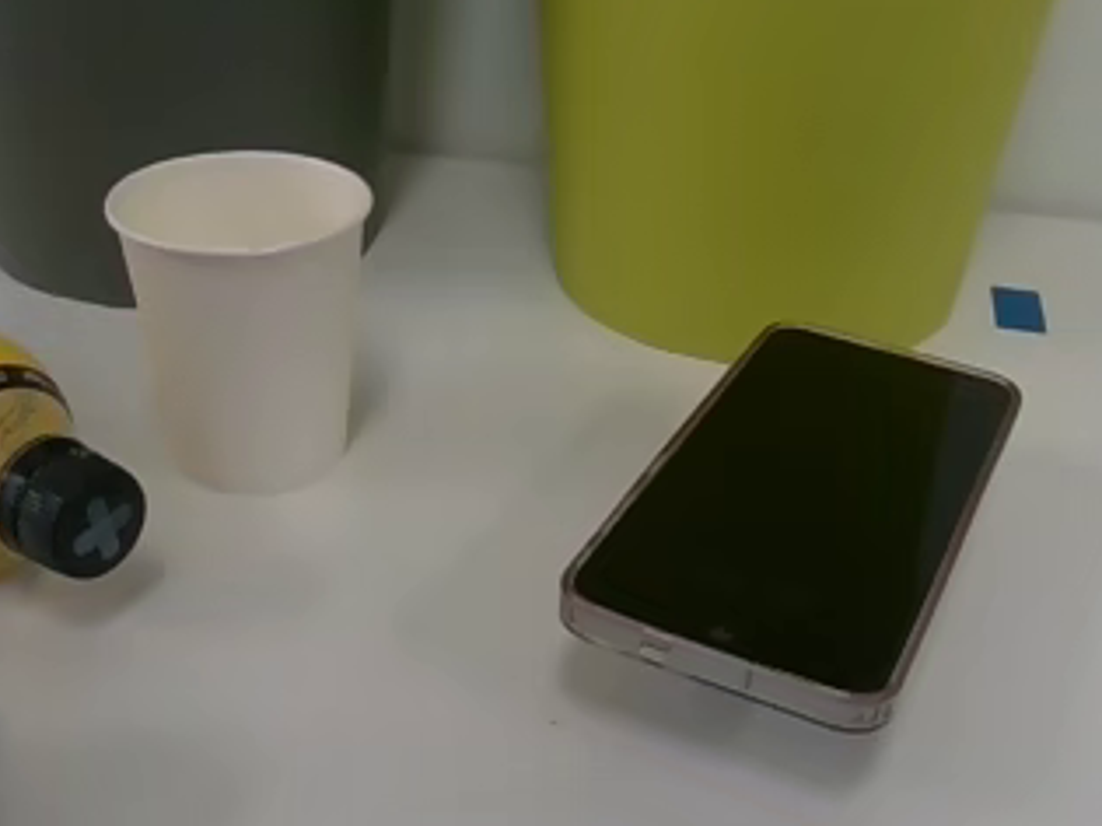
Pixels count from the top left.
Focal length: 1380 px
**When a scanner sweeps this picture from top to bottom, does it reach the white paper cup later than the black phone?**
no

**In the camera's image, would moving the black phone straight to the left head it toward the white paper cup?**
yes

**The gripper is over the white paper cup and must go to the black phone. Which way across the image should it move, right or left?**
right

